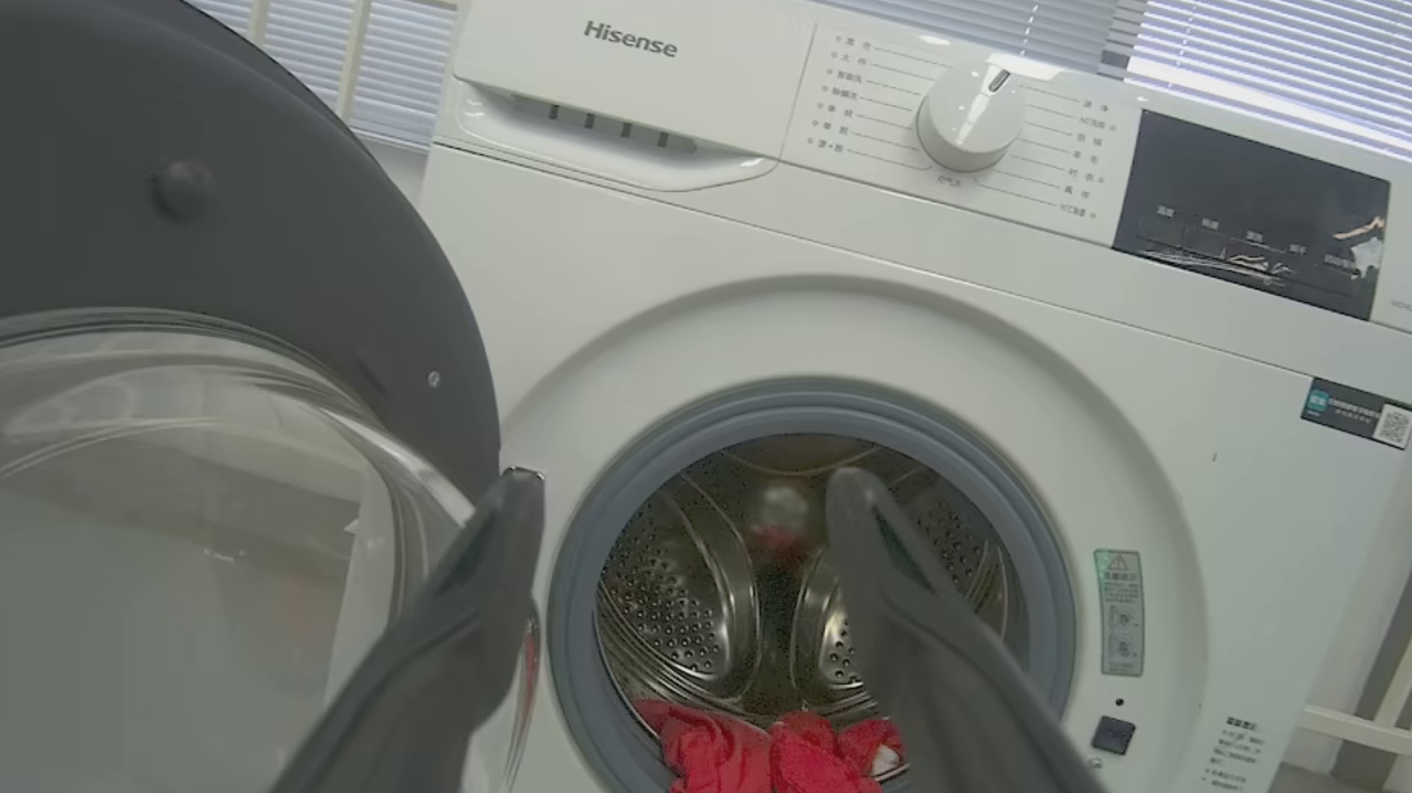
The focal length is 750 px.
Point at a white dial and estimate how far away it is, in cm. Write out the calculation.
Pixel: (970, 119)
Endpoints: (934, 159), (1010, 72)
Size in the image = sqrt((1010 - 934)^2 + (159 - 72)^2) = 116 px
Real size ≈ 6.2 cm
Depth = focal length * real size / size in the image = 750 * 6.2 / 116 = 40.1 cm
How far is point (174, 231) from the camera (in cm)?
20.2
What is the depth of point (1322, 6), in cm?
117.3
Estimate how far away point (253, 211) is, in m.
0.223
